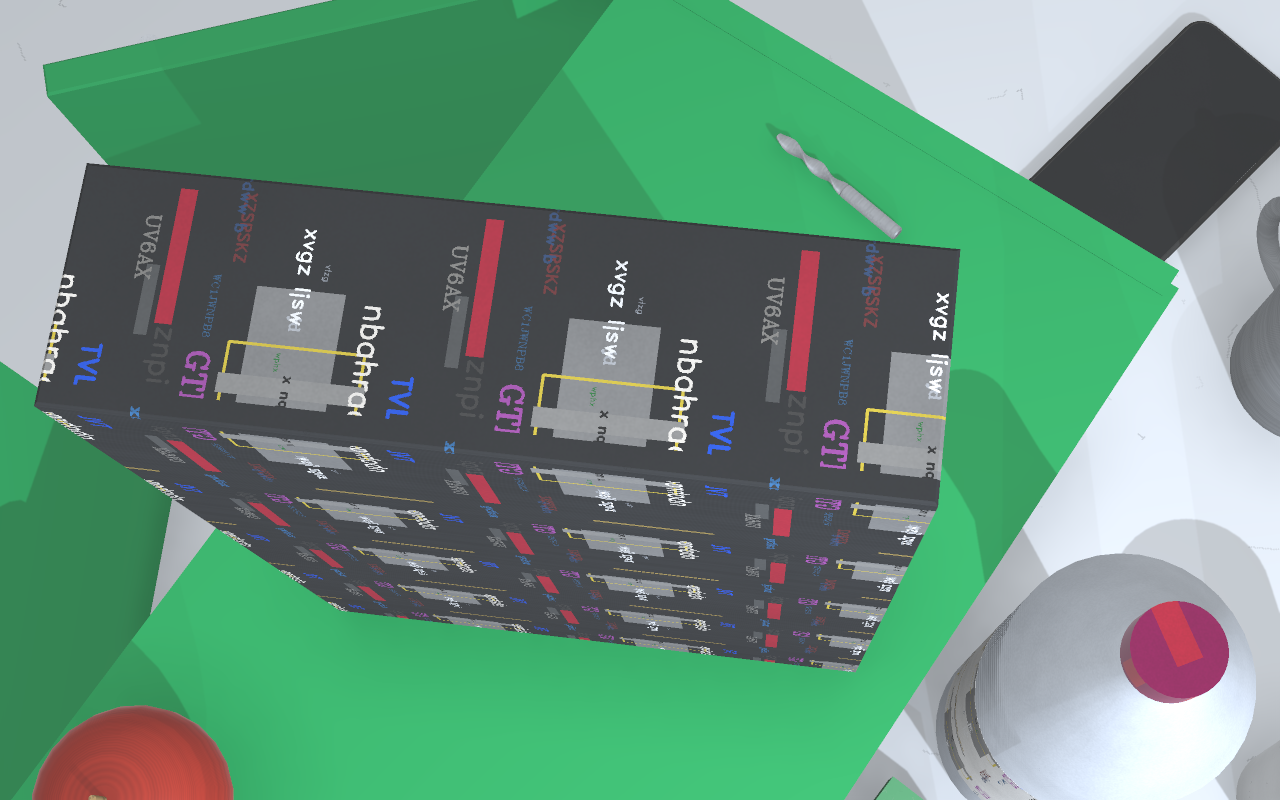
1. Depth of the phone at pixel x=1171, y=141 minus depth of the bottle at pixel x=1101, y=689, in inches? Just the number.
13.1
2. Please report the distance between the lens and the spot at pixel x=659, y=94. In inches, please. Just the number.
27.6
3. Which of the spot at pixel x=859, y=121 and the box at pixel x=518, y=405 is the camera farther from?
spot at pixel x=859, y=121
